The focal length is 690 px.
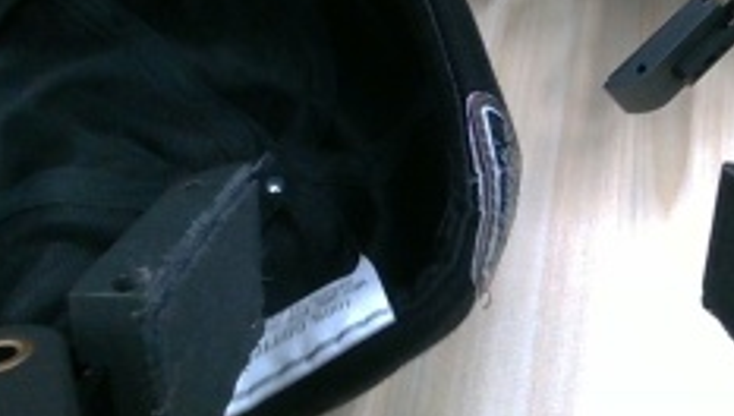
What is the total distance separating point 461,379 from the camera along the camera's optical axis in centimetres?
20.5

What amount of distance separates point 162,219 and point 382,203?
141 mm

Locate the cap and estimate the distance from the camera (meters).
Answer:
[58, 83], 0.233 meters

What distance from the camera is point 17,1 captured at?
224 millimetres

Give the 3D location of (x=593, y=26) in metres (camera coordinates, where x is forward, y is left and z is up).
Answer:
(0.270, -0.093, 0.074)

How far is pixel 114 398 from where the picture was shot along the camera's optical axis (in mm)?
73

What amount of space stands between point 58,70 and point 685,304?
0.716ft

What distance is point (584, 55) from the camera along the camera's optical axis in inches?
10.34

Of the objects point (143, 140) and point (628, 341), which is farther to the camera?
point (143, 140)

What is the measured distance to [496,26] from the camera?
0.890 ft

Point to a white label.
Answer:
(313, 332)

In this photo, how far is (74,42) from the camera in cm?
23.3

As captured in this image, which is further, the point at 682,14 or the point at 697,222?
the point at 697,222

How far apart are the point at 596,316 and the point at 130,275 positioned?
171mm

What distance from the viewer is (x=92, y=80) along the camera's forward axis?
23.6 centimetres

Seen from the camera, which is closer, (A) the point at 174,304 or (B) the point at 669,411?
(A) the point at 174,304

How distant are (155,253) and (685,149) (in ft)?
0.711

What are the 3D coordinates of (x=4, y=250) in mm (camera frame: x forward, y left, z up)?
(217, 109, -12)

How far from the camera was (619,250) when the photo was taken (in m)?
0.222
